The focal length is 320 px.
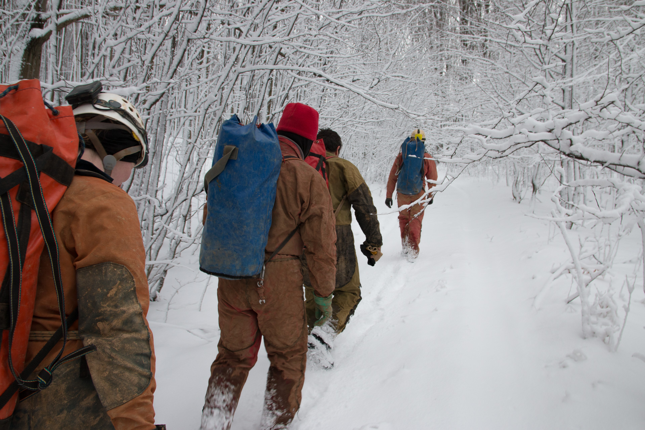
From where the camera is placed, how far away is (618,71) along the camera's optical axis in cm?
444

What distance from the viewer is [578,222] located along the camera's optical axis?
201cm

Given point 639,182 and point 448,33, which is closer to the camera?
point 639,182

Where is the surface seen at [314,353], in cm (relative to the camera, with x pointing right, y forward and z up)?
(-6, 227, -98)

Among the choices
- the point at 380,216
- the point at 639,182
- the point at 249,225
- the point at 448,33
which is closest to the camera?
the point at 249,225

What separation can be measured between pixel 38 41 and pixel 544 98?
369 centimetres

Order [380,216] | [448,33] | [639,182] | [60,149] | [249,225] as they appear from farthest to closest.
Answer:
[380,216] → [448,33] → [639,182] → [249,225] → [60,149]

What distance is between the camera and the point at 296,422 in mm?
1788

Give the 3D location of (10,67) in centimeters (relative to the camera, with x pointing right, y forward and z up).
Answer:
(-217, 225, 102)

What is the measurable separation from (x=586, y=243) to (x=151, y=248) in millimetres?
5847

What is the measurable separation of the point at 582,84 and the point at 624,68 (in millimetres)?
3417

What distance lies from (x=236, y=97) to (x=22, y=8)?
206 cm

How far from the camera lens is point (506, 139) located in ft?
6.30

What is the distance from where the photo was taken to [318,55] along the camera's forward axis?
2.54m

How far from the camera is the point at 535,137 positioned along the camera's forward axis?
1633mm

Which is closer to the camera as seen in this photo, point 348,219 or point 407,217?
point 348,219

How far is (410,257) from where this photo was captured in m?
4.89

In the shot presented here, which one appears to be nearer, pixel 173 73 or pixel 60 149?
pixel 60 149

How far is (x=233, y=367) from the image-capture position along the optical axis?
5.20 ft

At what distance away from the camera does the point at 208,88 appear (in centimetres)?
370

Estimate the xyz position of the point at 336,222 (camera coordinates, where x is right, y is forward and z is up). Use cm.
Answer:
(12, 262, -6)

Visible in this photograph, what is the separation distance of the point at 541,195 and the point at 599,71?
581 cm

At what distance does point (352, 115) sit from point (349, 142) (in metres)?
3.23
